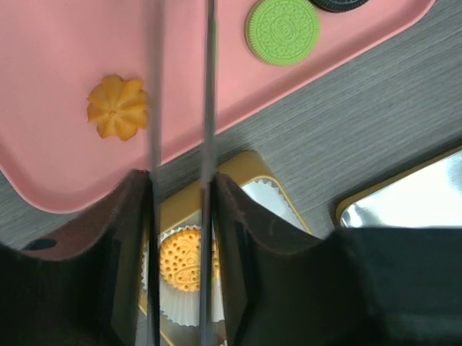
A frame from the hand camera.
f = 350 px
If a plan requires the orange flower cookie to be left of the gripper in the camera view, is that requirement met? Yes
Does the left side of the frame lie nearer to the orange flower cookie than the right side does? Yes
